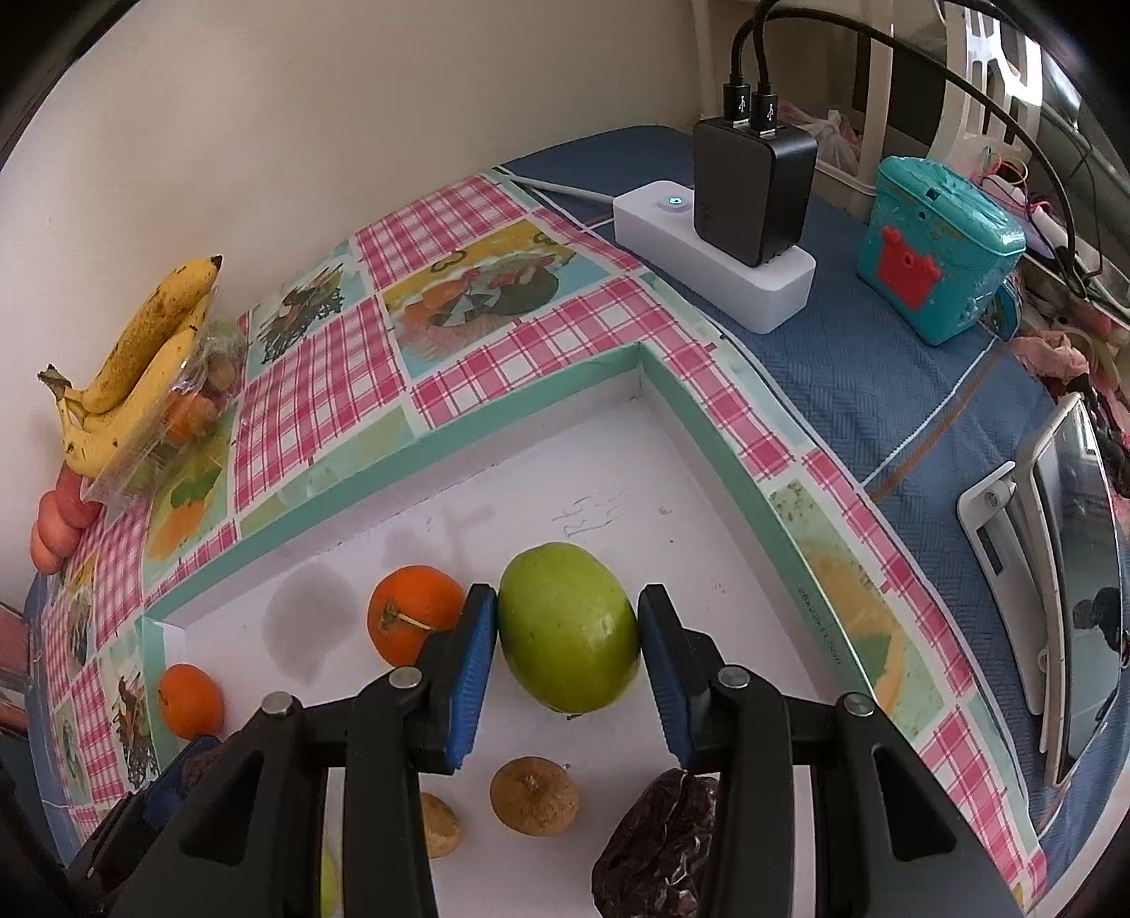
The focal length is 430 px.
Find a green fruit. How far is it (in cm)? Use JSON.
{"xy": [569, 626], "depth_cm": 10.5}
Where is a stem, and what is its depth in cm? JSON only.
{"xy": [395, 614], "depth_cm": 12.0}
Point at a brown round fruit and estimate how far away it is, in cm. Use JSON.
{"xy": [535, 795], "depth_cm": 10.0}
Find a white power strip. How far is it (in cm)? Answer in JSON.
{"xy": [714, 262], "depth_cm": 17.7}
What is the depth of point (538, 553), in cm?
11.9
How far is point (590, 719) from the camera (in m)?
0.126
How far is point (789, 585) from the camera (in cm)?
11.7
